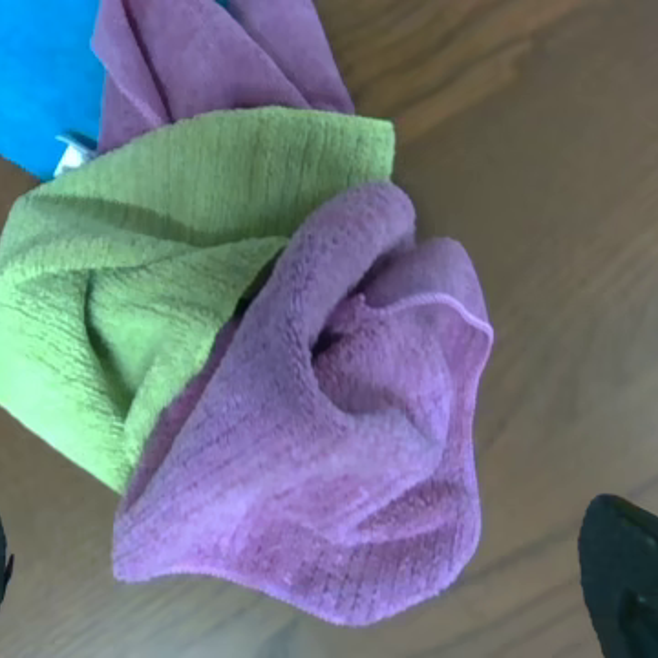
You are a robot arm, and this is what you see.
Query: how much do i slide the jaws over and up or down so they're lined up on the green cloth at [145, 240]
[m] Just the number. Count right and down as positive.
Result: [-0.059, +0.000]
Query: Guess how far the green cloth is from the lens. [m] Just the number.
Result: 0.250
